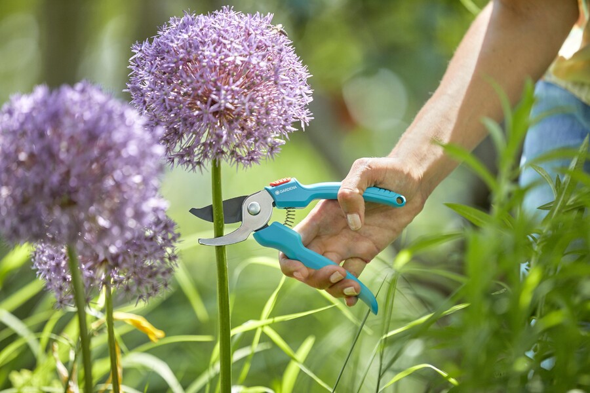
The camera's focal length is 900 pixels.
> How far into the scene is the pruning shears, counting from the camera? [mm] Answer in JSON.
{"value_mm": 810}
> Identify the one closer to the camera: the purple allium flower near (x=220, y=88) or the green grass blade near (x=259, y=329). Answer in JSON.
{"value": "purple allium flower"}
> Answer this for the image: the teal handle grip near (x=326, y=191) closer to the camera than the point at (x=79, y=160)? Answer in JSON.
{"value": false}
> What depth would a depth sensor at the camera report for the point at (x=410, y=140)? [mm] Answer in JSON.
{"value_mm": 928}
